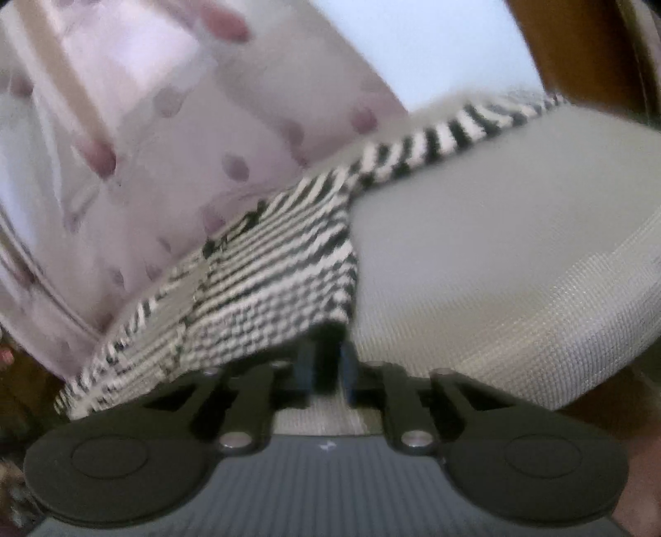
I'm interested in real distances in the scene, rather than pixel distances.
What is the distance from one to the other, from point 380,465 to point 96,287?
105.5 centimetres

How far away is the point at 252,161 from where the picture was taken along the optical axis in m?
0.671

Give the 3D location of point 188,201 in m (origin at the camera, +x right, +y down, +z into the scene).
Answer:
(-0.345, -0.183, 0.704)

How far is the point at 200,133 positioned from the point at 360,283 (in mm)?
597

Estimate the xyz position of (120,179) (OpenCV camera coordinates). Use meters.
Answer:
(-0.508, -0.235, 0.612)

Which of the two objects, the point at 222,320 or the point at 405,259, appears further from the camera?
the point at 222,320

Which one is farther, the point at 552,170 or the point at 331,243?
the point at 331,243

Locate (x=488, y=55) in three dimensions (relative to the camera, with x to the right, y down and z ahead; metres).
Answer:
(0.398, -0.535, 0.529)

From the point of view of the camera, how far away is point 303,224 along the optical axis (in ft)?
1.322

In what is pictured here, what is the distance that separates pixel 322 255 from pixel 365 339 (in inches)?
5.09

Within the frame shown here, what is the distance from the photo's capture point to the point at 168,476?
4.1 cm

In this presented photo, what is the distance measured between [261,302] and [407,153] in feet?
0.919

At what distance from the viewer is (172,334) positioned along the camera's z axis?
391 mm

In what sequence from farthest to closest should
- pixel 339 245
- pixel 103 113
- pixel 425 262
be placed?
pixel 103 113, pixel 339 245, pixel 425 262

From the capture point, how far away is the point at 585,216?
14.9 cm

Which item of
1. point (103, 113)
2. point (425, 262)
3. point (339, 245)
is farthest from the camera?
point (103, 113)

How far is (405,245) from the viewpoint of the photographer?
0.251 metres

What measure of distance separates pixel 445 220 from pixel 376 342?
4.84 inches

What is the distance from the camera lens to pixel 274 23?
0.486 metres

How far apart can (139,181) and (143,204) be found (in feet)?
0.206

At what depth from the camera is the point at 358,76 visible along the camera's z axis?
569 mm

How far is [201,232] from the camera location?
0.751 m

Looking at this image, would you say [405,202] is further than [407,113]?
No
